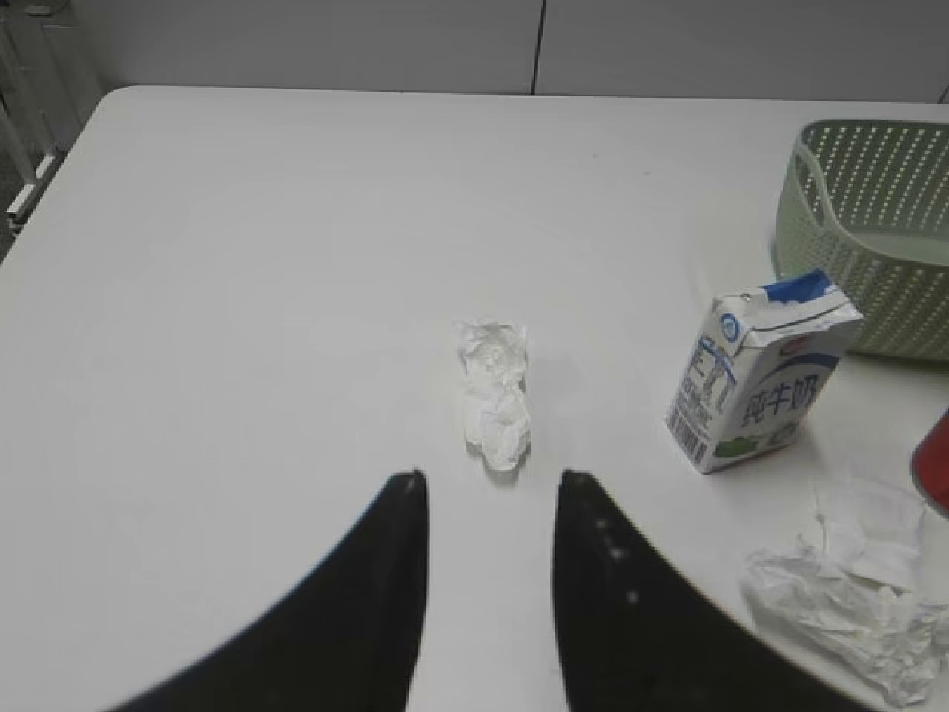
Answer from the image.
**Question:** Hey, is the can within 70 centimetres of your fingertips right now? True or false?
**Answer:** True

